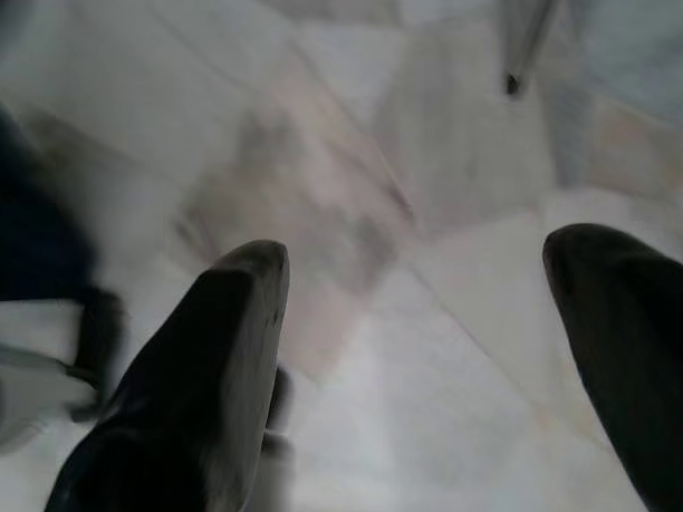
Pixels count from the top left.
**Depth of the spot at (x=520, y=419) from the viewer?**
68.1 centimetres

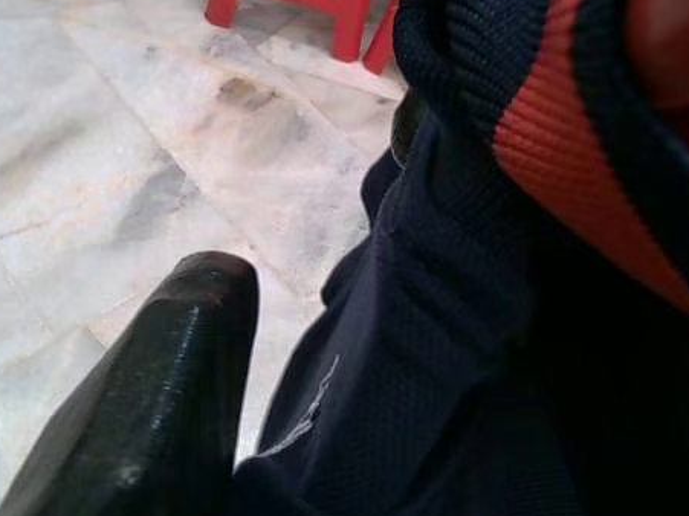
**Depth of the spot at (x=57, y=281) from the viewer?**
88.5 centimetres

